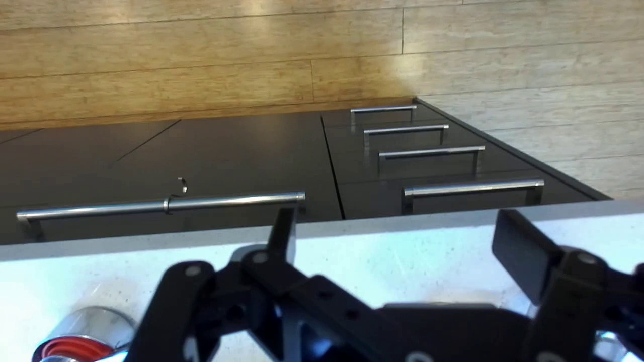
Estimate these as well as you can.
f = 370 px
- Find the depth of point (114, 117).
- 1245 mm.
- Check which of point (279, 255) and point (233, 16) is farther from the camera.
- Point (233, 16).
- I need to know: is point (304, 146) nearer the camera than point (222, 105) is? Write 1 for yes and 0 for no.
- 1
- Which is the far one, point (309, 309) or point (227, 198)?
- Point (227, 198).
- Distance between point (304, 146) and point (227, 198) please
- 348 mm.
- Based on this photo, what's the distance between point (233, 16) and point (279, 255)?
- 1196 mm.
